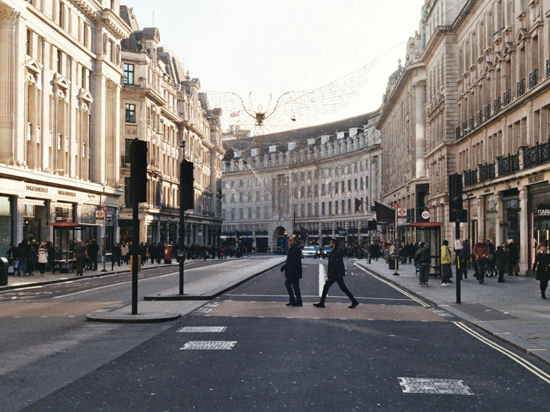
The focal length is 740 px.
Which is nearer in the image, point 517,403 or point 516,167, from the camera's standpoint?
point 517,403

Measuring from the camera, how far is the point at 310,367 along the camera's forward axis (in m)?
9.04

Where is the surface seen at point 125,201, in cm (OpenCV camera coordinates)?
(-1347, -41, 6692)

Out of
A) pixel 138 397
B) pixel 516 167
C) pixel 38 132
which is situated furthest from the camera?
pixel 38 132

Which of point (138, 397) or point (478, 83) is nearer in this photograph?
point (138, 397)

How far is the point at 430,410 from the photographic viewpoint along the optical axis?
6.87m

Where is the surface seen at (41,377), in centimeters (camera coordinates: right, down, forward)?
(-260, 192, 826)

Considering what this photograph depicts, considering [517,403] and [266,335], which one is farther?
[266,335]

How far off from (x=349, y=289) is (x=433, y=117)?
1395 inches

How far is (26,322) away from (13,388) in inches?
262

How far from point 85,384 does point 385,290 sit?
59.1 feet

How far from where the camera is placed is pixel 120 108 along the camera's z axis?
65.2m

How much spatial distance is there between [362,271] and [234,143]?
34.6ft

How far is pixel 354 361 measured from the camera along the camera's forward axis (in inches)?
378

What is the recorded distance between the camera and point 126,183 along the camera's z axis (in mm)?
68234

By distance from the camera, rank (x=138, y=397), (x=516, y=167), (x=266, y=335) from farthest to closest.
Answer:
1. (x=516, y=167)
2. (x=266, y=335)
3. (x=138, y=397)

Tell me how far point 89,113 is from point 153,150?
1816 centimetres

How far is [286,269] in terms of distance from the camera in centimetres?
1765

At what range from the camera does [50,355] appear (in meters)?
9.84

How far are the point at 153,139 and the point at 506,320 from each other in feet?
195

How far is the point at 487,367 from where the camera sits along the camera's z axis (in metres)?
9.40

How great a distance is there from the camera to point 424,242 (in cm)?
2751

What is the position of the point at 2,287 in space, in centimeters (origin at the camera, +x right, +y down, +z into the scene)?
(-914, 274, 2492)
